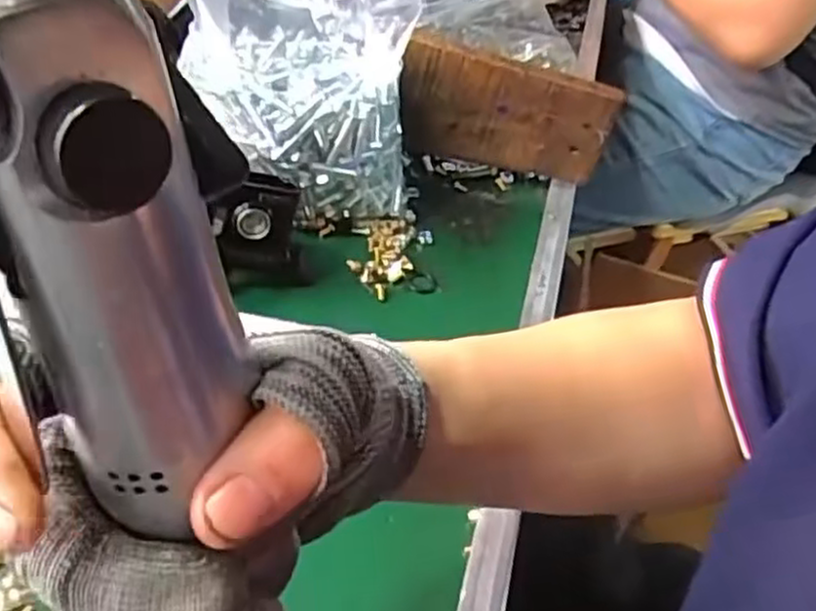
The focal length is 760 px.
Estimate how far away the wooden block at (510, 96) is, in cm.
53.3
